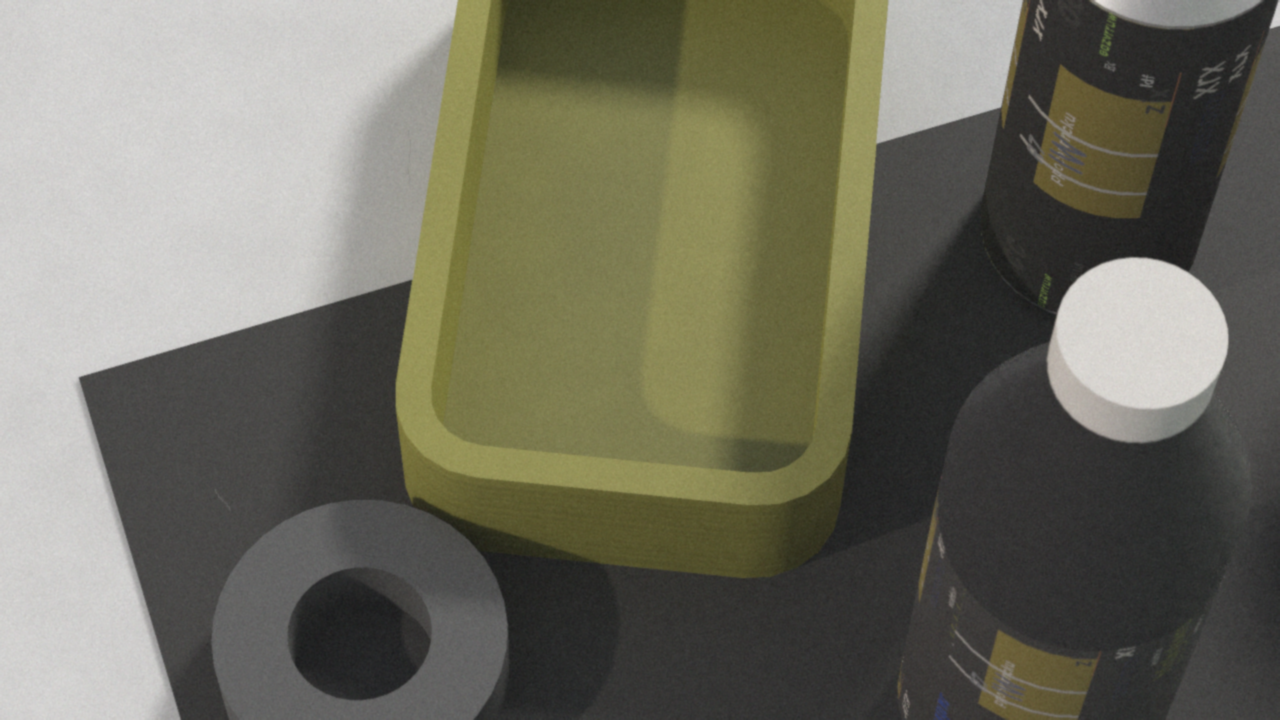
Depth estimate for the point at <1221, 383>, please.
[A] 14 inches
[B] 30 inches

B

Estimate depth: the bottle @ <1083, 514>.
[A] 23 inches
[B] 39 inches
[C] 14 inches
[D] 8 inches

A

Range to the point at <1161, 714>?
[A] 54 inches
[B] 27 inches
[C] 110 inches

B

